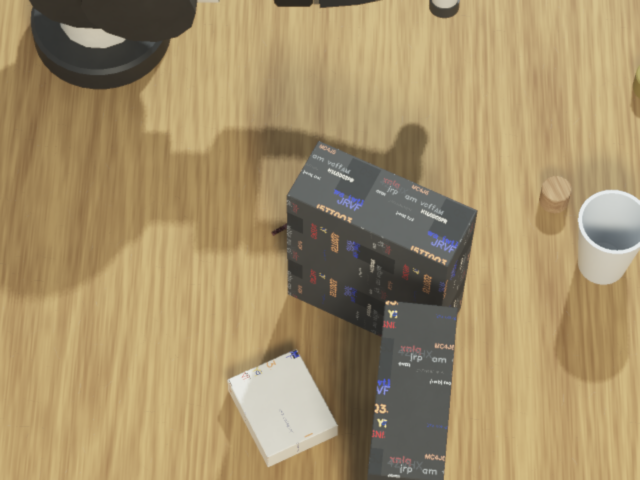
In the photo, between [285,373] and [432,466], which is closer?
[432,466]

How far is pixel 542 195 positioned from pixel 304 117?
254 mm

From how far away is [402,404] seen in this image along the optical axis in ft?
5.100

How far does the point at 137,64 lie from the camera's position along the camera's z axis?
191.4 centimetres

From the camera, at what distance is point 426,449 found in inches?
60.49

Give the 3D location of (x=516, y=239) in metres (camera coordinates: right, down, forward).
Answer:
(0.192, 0.000, 1.860)

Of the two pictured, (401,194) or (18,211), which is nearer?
(401,194)

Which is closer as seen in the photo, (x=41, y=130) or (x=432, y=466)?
(x=432, y=466)

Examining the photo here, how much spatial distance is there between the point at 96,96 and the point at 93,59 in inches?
1.62

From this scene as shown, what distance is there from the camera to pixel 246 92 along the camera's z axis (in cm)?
193.6

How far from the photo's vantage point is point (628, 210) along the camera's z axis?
5.912ft

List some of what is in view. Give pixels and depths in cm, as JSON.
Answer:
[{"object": "box", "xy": [372, 240], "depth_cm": 165.1}]

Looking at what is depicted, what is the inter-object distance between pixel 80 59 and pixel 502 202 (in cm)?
44.6

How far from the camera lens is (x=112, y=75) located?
1.912 m

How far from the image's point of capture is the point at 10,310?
1.819 metres

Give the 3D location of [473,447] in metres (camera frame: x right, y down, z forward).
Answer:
(0.142, 0.192, 1.759)

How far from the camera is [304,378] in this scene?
1.761m

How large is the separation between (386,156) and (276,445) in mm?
338
